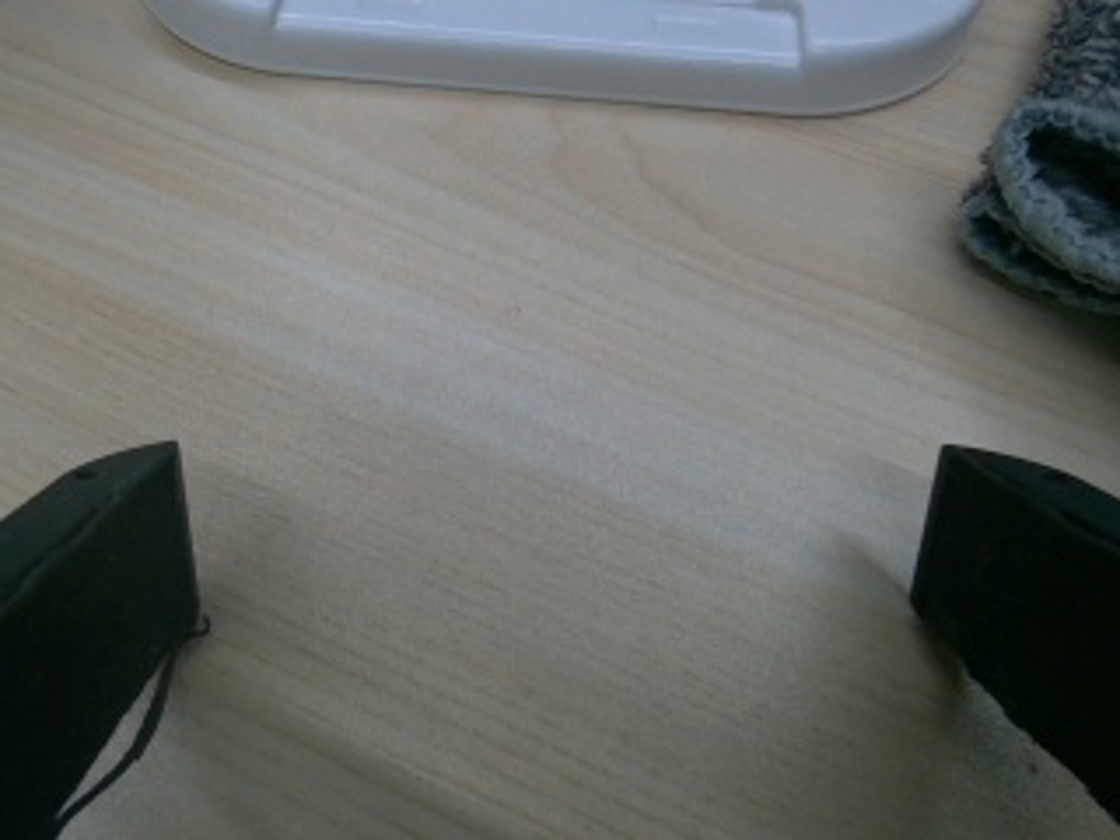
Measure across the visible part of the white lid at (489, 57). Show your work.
True span ~ 13.6 cm
Endpoints: (218, 57), (957, 57)
Span in the image = 957 - 218 = 739 px
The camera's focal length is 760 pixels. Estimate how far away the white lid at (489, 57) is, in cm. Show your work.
Distance = focal length * true span / span in the image = 760 * 13.6 / 739 = 14.0 cm
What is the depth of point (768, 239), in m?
0.125
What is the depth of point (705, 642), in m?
0.096
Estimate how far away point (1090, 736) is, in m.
0.066
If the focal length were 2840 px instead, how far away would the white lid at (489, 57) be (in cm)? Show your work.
Distance = focal length * true span / span in the image = 2840 * 13.6 / 739 = 52.3 cm
